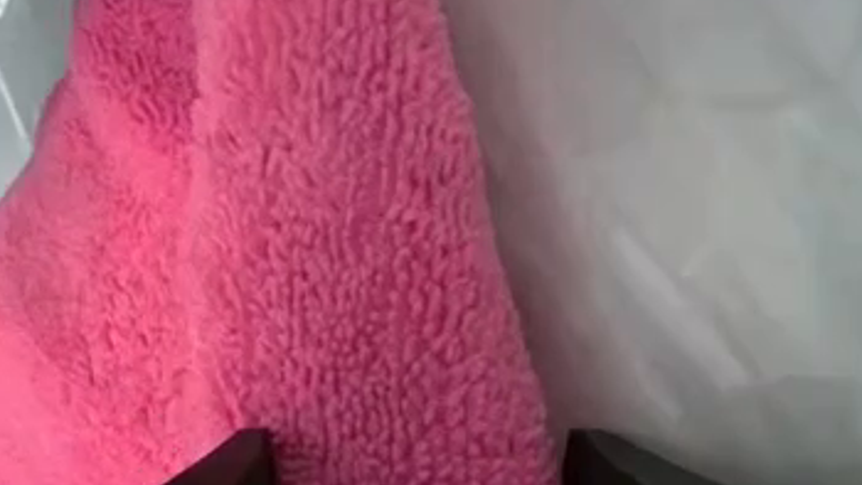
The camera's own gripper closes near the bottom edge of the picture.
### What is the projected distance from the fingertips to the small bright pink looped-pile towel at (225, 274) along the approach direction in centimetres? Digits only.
1.3

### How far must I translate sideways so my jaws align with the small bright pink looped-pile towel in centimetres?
left: 3.0

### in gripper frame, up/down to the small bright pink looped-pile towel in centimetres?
up: 2.4

